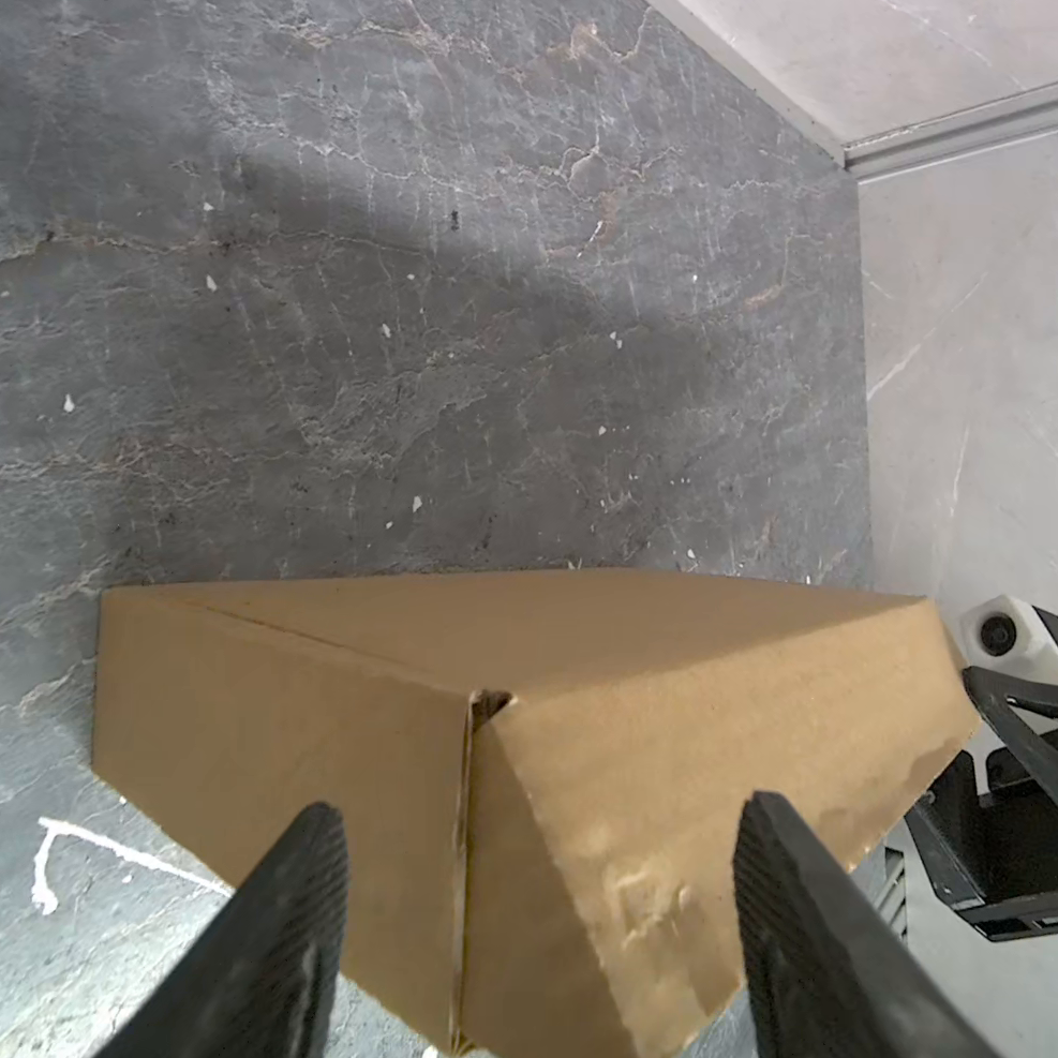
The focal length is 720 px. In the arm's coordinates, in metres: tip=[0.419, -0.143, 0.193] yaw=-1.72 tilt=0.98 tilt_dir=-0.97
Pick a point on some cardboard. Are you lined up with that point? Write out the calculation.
Cardboard: pixel (541, 729)
Spot straight below the gripper: (537, 852)
Gap right in the picture ≈ 0.017 m
Gap up in the picture ≈ 0.010 m
Picture right, in the arm's axes = (cos(yaw), sin(yaw)) = (cos(-1.72), sin(-1.72)) = (-0.149, -0.989)
Picture up, in the arm's axes = (-sin(yaw), cos(yaw)) = (0.989, -0.149)
Move = gap right × picture right + gap up × picture up = 0.017 × (-0.149, -0.989) + 0.010 × (0.989, -0.149) = (0.007, -0.018) m
Target = tip + move = (0.419, -0.143) + (0.007, -0.018) = (0.426, -0.161) m
Distance to move = √(0.007² + (-0.018)²) = 0.019 m
Lined up (within 0.02 m)? 0.019 < 0.02, so yes
